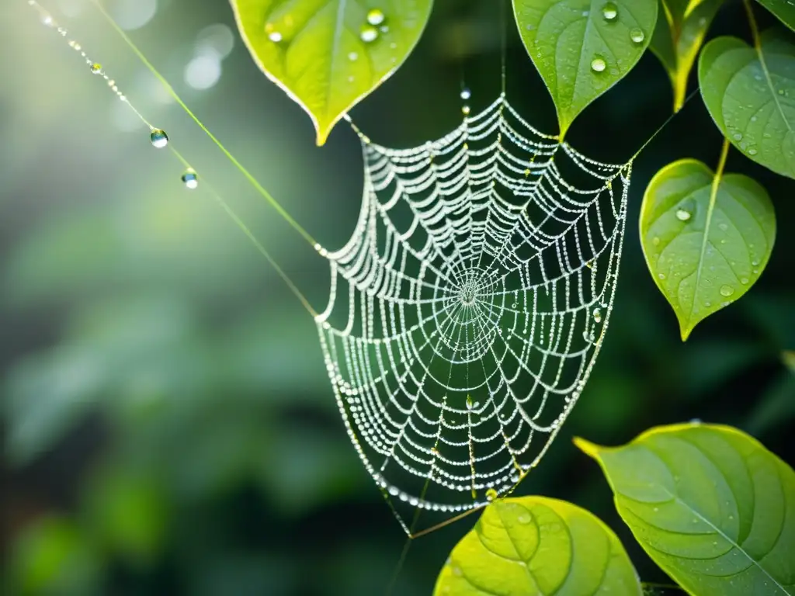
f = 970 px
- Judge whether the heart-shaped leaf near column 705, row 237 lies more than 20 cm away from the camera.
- yes
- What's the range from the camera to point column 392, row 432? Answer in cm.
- 41.1 cm
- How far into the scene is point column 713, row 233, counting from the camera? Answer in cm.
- 34.6 cm
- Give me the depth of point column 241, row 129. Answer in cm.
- 41.3 cm
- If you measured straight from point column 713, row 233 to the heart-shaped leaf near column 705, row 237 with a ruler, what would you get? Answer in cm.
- 0.4 cm
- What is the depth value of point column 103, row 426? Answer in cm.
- 41.3 cm
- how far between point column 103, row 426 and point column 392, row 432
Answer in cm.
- 12.3 cm
